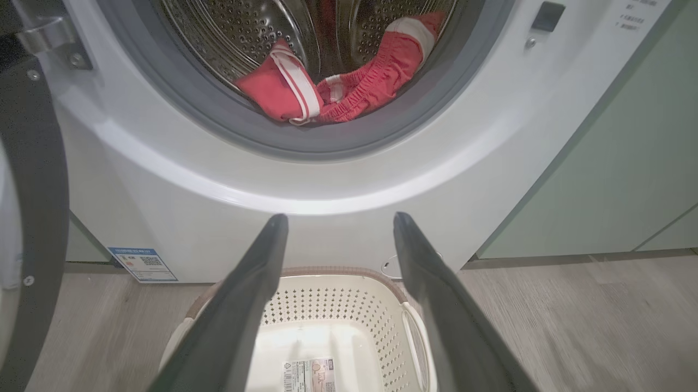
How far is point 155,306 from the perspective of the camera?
1.661 ft

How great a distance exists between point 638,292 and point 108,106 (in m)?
1.129

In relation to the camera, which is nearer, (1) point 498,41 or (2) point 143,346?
(1) point 498,41

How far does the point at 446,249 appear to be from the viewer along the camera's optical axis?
1.595 ft

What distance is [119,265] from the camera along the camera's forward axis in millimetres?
480

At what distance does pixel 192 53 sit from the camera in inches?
11.69

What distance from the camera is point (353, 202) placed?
1.260 feet

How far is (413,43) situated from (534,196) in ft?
0.988

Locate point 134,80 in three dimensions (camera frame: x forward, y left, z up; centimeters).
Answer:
(24.7, 20.5, 12.2)

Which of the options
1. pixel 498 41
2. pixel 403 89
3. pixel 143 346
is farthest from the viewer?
pixel 143 346

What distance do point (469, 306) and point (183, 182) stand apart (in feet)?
1.148

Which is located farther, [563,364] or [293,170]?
[563,364]

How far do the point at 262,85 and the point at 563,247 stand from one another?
2.169 feet

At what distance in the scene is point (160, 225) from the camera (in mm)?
374

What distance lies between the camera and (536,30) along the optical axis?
9.50 inches

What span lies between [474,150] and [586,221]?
1.153ft

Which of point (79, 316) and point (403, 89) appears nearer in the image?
point (403, 89)

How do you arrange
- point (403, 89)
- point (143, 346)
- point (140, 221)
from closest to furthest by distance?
point (403, 89)
point (140, 221)
point (143, 346)

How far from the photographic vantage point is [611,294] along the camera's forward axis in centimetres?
64.7

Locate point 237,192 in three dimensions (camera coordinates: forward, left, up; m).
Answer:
(0.355, 0.148, 0.020)

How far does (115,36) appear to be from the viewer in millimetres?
218

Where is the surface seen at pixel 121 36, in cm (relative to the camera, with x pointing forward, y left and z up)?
(21.9, 19.6, 14.8)

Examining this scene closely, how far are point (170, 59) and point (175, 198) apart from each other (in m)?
0.166
